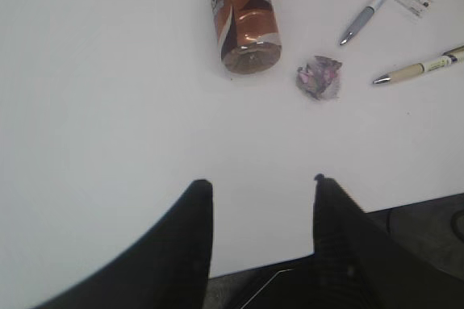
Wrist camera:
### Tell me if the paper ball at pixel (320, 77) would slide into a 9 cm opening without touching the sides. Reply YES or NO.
YES

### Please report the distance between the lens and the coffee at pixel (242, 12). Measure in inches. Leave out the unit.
13.7

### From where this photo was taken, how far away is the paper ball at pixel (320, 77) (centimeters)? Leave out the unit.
37.8

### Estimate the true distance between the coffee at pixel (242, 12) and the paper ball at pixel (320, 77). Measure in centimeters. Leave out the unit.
9.6

